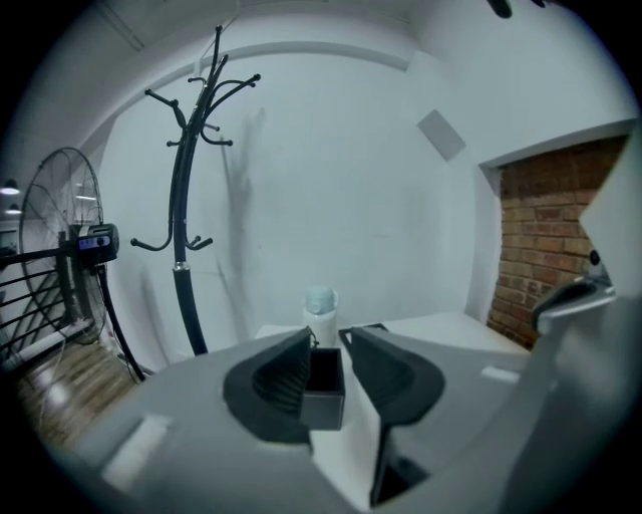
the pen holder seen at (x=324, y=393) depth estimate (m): 0.15
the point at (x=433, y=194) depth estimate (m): 0.59
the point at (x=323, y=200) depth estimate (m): 0.55
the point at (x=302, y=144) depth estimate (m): 0.52
